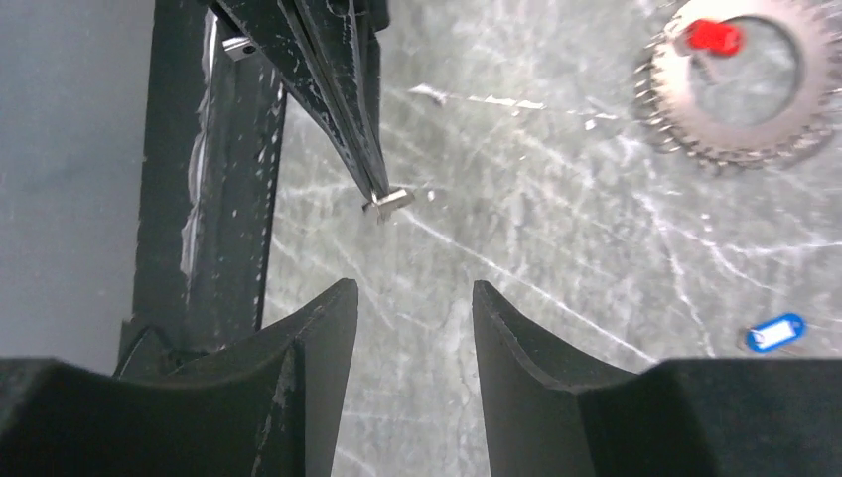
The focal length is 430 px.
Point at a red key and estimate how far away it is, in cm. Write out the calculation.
Pixel: (714, 37)
Endpoints: (686, 31), (742, 43)
Size in the image = sqrt((742 - 686)**2 + (43 - 31)**2) = 57 px
True size ~ 4.6 cm
Distance = focal length * true size / size in the image = 430 * 4.6 / 57 = 34.7 cm
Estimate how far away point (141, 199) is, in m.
0.38
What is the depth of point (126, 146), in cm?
37.4
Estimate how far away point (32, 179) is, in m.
0.38
